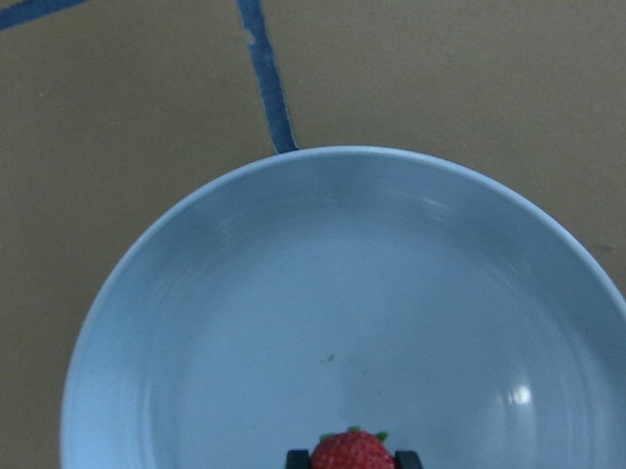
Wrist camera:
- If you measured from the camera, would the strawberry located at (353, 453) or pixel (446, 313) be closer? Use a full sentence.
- Comparing the strawberry located at (353, 453) and pixel (446, 313), the smaller distance from the camera belongs to the strawberry located at (353, 453).
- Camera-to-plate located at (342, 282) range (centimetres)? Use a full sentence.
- Along the camera's viewing axis, the plate located at (342, 282) is 17.1 centimetres out.
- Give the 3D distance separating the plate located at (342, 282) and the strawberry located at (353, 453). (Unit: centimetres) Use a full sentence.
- The direct distance between the plate located at (342, 282) and the strawberry located at (353, 453) works out to 6.0 centimetres.
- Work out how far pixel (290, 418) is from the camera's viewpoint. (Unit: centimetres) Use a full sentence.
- The camera is separated from pixel (290, 418) by 17.1 centimetres.
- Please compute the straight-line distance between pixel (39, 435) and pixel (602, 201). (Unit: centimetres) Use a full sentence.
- Between pixel (39, 435) and pixel (602, 201), the distance is 24.1 centimetres.
